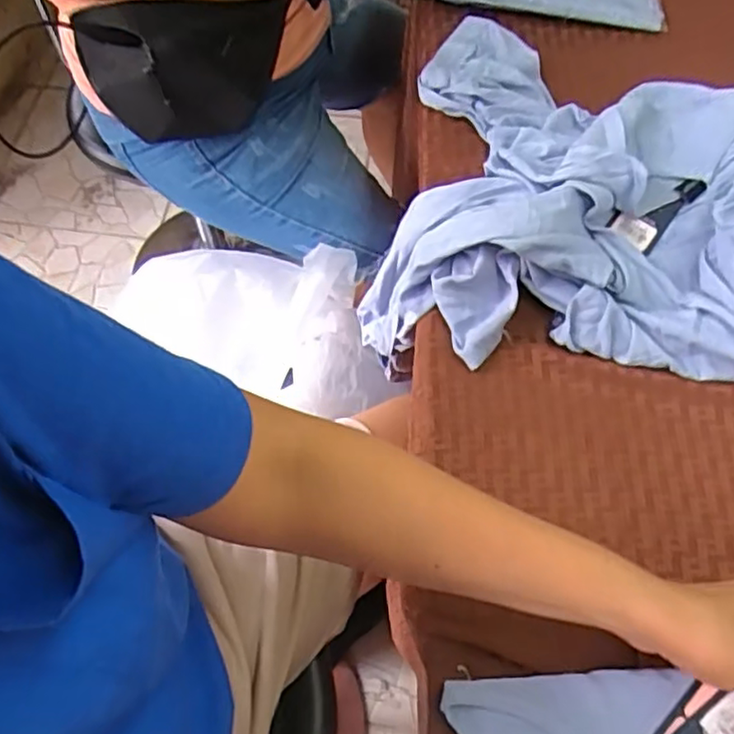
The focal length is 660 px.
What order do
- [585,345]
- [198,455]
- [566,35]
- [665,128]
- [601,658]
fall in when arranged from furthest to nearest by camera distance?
[566,35], [665,128], [585,345], [601,658], [198,455]

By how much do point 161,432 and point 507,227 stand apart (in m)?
0.34

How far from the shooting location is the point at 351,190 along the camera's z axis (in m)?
0.85

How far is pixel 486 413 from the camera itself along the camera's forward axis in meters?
0.55

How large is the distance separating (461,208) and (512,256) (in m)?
0.07

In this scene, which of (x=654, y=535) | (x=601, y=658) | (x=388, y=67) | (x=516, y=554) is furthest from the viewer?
(x=388, y=67)

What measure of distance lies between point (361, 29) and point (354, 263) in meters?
0.37

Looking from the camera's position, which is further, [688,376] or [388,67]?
[388,67]

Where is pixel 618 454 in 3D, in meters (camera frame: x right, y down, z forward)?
(0.197, 0.069, 0.525)

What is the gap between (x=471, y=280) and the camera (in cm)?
55.9

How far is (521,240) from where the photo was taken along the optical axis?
1.726 feet

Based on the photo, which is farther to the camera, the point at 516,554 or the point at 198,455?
the point at 516,554

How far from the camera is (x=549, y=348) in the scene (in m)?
0.56

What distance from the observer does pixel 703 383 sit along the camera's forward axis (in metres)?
0.54

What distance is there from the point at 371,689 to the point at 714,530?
0.69 m

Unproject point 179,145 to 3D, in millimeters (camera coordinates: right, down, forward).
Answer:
(-229, -270, 795)

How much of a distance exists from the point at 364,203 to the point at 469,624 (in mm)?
567

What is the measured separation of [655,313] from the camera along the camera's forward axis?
552 mm

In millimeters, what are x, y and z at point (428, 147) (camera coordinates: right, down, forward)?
(62, -221, 664)

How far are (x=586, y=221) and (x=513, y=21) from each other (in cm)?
28.7

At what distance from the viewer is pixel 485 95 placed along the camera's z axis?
0.64m

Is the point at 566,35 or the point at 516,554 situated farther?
the point at 566,35

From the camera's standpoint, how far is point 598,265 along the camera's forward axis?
543mm
